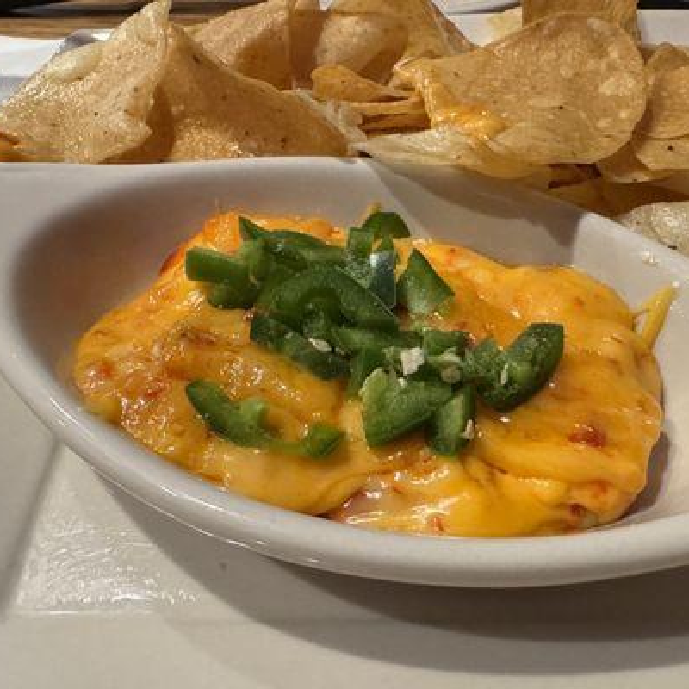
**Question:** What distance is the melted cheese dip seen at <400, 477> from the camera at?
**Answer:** 303 mm.

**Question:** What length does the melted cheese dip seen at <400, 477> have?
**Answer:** 123 mm.

